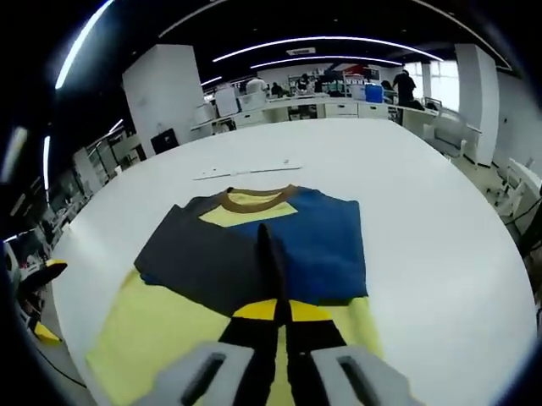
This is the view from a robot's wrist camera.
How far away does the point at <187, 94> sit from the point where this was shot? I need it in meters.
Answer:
About 2.186 meters.
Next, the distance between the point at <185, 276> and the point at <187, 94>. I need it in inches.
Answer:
About 128.5 inches.
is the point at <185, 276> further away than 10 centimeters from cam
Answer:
Yes.
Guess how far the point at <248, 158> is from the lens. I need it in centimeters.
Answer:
About 47.9 centimeters.
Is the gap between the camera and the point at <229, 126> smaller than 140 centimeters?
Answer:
No.
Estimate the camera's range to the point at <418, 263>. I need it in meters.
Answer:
About 0.156 meters.
